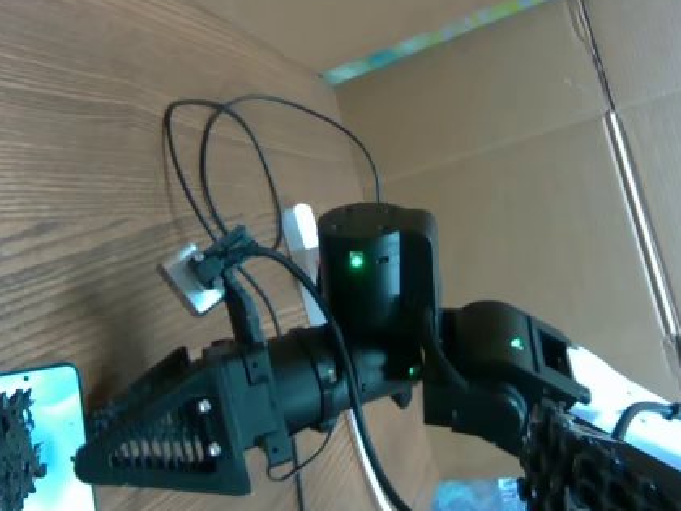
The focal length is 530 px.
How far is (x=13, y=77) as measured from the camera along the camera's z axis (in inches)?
13.02

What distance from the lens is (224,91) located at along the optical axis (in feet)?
2.001

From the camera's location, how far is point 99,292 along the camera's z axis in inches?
14.15

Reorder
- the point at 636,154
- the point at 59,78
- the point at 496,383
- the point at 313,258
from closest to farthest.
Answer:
the point at 496,383
the point at 59,78
the point at 313,258
the point at 636,154

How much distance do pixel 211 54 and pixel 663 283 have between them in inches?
31.58

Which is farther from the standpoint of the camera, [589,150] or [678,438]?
[589,150]

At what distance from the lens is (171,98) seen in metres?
0.503

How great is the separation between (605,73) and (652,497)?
0.986m

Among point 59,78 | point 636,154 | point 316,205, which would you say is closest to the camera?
point 59,78

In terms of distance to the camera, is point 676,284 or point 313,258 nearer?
point 313,258

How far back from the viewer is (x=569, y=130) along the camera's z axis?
3.072 ft

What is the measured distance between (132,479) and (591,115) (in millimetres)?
924

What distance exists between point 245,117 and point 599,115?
61.5 centimetres

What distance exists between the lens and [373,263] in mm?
298

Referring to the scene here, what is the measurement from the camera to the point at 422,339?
1.034 ft

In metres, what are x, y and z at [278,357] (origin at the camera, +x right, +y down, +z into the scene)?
(-0.037, 0.060, 0.308)

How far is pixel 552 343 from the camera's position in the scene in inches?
13.61

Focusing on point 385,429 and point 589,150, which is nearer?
point 385,429

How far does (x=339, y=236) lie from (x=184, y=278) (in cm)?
9.2

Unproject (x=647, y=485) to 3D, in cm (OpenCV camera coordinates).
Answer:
(3.9, 2.9, 7.2)

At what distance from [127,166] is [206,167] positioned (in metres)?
0.122

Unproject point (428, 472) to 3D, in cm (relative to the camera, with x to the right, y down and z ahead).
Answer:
(15.7, 39.5, 98.6)

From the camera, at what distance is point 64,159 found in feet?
1.171
